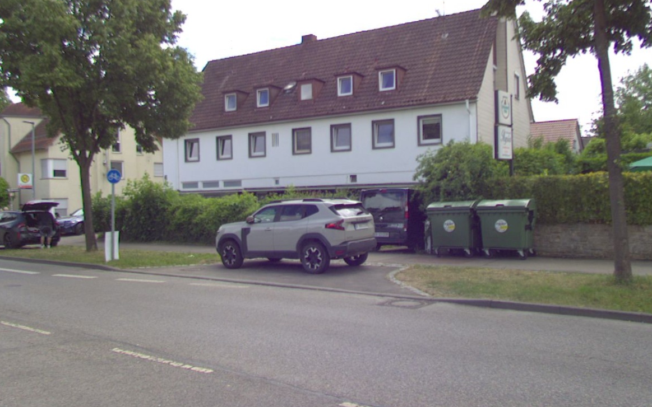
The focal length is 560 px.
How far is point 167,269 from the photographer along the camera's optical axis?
1462 cm

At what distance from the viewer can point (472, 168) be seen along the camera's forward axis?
14475mm

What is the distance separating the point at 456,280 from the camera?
10956 mm

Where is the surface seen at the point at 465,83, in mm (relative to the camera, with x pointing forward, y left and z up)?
(26734, -6634, 5550)

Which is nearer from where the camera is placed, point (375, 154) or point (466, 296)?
point (466, 296)

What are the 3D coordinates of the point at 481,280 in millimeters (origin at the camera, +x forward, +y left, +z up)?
(10810, -2981, -1436)

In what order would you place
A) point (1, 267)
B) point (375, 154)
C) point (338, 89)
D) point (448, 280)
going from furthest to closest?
1. point (338, 89)
2. point (375, 154)
3. point (1, 267)
4. point (448, 280)

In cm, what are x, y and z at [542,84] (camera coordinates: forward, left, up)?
(1012, -391, 209)

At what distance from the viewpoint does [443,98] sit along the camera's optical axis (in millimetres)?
26427

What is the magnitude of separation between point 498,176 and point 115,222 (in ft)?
56.2

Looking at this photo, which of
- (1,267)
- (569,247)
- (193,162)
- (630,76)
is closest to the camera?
(569,247)

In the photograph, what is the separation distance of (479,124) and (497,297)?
18770mm

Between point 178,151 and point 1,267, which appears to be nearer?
point 1,267

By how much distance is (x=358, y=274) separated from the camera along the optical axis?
1236 cm

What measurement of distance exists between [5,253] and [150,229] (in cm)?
538

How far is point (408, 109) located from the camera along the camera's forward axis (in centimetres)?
2763

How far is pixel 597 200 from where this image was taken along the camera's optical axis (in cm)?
1324

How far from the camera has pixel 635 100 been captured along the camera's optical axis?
53.3m

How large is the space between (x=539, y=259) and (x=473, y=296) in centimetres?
530

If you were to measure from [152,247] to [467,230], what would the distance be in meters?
13.2

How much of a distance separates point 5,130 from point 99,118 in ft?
94.4

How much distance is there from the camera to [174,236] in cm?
2278

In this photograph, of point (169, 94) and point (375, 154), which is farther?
point (375, 154)
